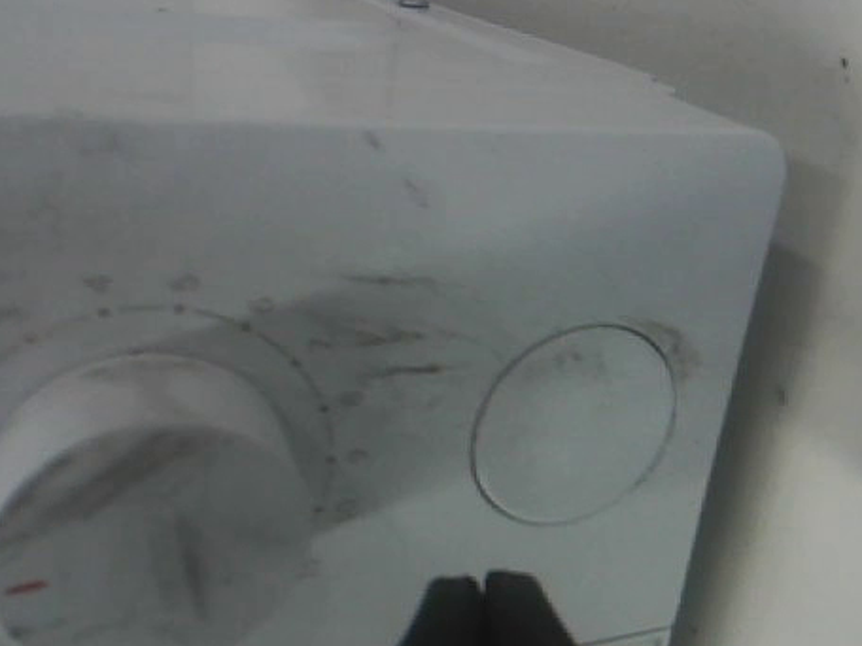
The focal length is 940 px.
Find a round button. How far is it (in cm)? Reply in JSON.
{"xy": [571, 424], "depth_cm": 14.6}
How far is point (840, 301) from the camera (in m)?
0.16
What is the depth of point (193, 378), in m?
0.11
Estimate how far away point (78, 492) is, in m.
0.10
